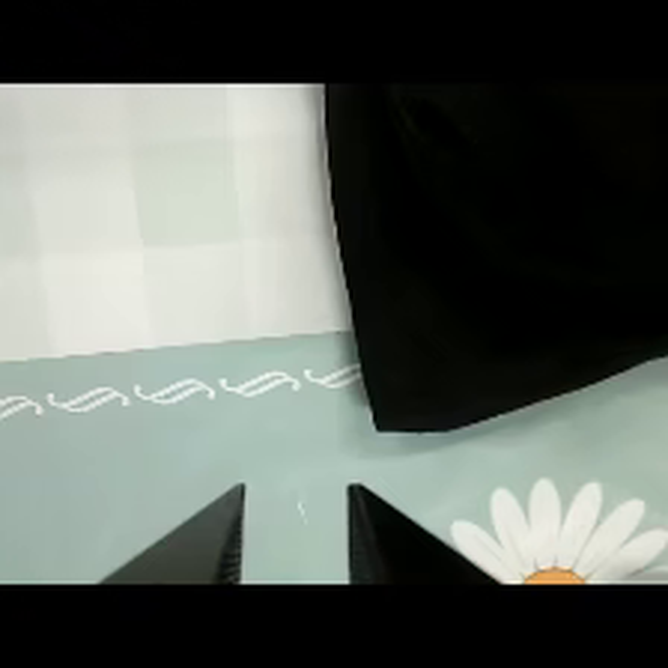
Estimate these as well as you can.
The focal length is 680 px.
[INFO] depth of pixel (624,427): 12 inches
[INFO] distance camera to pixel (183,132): 11 inches
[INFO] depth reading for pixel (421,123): 11 inches
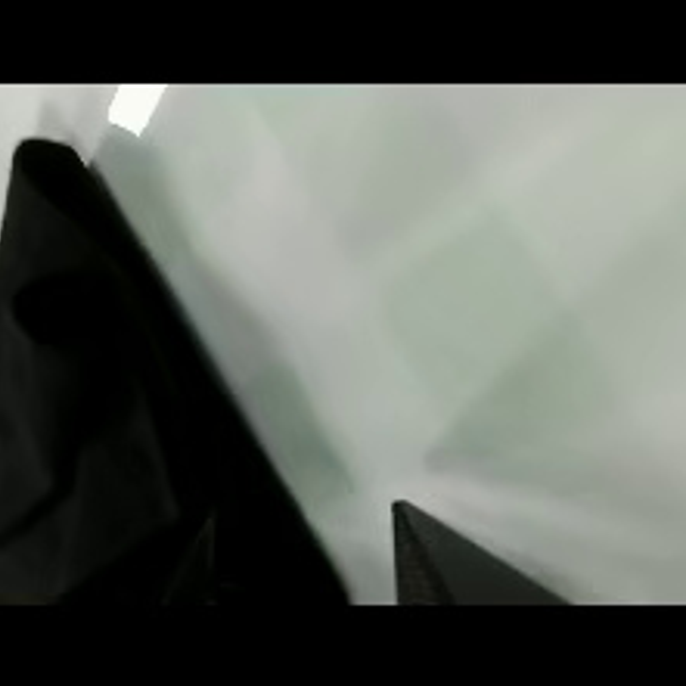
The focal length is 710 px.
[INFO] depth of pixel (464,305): 6 inches
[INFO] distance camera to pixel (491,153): 5 inches
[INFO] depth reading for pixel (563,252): 5 inches
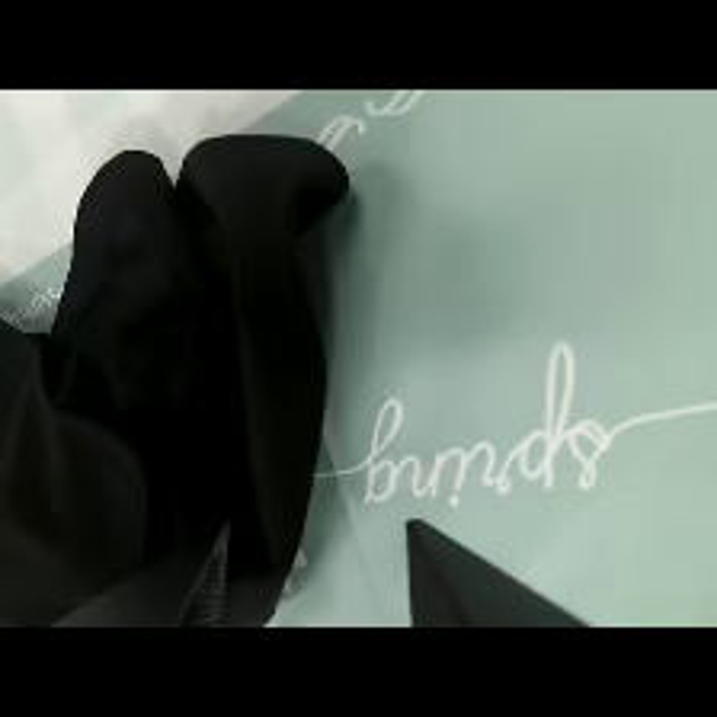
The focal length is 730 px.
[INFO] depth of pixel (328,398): 11 inches
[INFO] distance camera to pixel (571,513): 9 inches
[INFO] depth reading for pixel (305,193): 10 inches
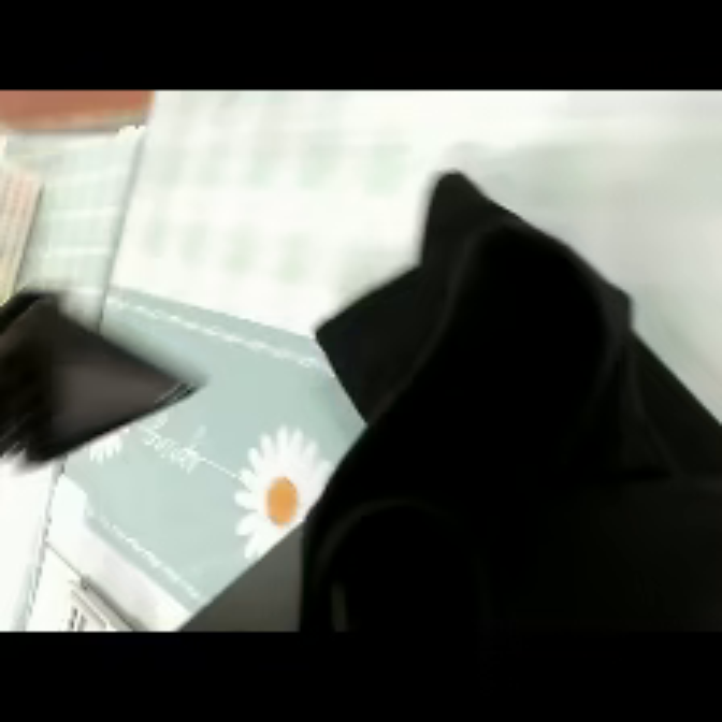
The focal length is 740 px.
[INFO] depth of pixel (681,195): 16 inches
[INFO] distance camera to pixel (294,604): 6 inches
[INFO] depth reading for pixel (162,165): 31 inches
